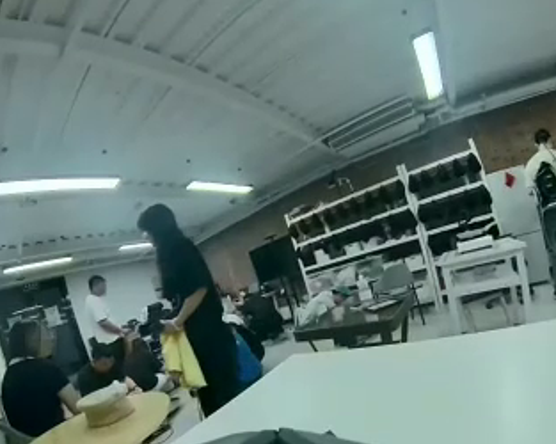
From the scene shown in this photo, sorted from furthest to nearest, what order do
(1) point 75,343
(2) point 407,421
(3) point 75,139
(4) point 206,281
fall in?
(1) point 75,343
(3) point 75,139
(4) point 206,281
(2) point 407,421

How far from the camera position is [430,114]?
3572 mm

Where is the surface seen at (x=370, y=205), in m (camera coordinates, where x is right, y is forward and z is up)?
(1.310, 3.807, 0.274)

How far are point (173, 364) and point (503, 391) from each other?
46.80 inches

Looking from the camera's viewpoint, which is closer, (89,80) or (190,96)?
(89,80)

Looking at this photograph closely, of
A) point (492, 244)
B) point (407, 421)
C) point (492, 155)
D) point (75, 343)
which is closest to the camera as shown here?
point (407, 421)

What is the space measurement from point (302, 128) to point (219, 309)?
297.1 centimetres

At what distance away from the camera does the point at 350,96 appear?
335.0 centimetres

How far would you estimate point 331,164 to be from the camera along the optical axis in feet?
15.286

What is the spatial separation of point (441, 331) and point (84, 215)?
16.810 ft

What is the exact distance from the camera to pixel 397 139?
4.065 meters

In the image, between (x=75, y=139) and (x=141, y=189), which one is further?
(x=141, y=189)

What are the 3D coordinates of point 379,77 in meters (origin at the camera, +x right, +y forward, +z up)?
(1.154, 3.044, 1.742)

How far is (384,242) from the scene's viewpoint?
3693 mm

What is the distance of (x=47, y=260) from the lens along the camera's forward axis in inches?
144.74

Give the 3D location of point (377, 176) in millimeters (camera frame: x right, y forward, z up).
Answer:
(1552, 4213, 756)

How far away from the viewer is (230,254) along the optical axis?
221.40 inches

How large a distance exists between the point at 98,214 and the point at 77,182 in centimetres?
191.1

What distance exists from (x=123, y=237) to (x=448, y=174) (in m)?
5.566

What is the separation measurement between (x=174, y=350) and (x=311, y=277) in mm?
3429

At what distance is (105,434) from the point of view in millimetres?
526

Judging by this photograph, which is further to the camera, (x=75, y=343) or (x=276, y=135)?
(x=75, y=343)

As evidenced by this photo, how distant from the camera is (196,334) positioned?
3.673ft
